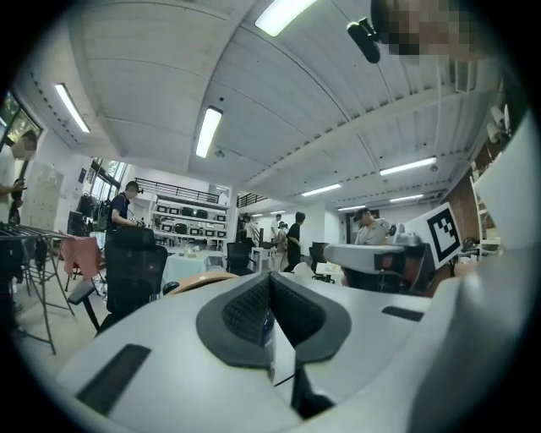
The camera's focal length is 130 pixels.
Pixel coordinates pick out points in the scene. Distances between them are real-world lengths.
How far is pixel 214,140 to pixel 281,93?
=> 1.51 meters.
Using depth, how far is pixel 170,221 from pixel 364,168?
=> 4.79 meters.
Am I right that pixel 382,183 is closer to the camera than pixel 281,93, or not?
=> No.
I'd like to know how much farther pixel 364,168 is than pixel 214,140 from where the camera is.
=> 0.42 meters.
